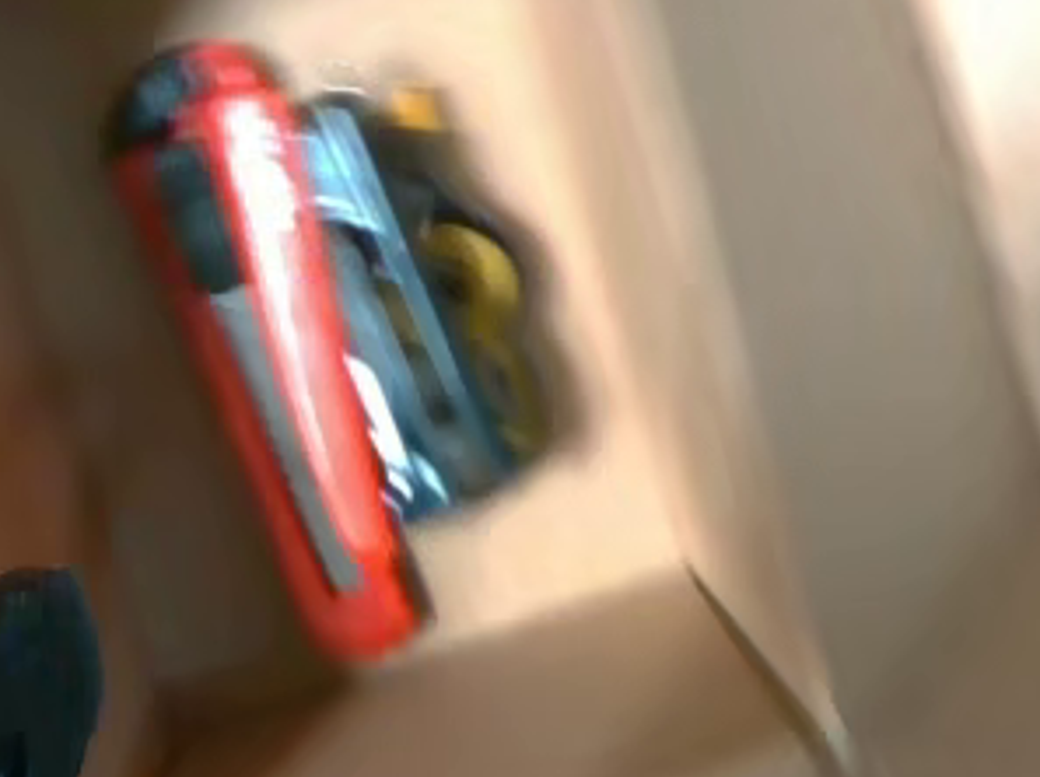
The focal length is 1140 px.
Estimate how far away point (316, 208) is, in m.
0.248
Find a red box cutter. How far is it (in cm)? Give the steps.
Position in the image: (201, 138)
Opposite edges: (177, 49), (346, 660)
Size in pixels = √((346 − 177)² + (660 − 49)²) = 634 px
Actual size ≈ 14.6 cm
Distance from the camera = focal length × actual size / size in pixels = 1140 × 14.6 / 634 = 26.3 cm
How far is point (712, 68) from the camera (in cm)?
19.5
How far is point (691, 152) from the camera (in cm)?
18.5
